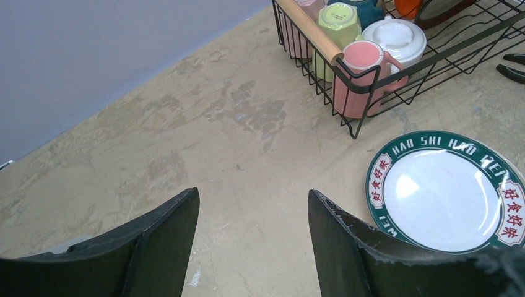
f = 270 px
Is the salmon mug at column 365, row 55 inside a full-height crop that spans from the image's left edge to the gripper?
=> No
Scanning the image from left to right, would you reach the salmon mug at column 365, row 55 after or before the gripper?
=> After
